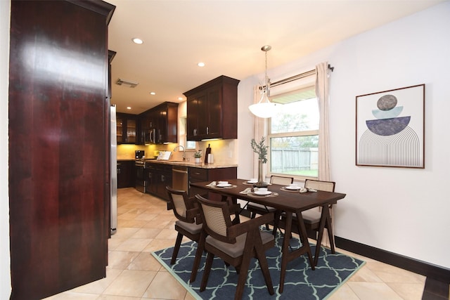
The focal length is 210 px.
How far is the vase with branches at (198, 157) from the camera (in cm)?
484.8
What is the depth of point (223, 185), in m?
2.602
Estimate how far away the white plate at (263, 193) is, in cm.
210.5
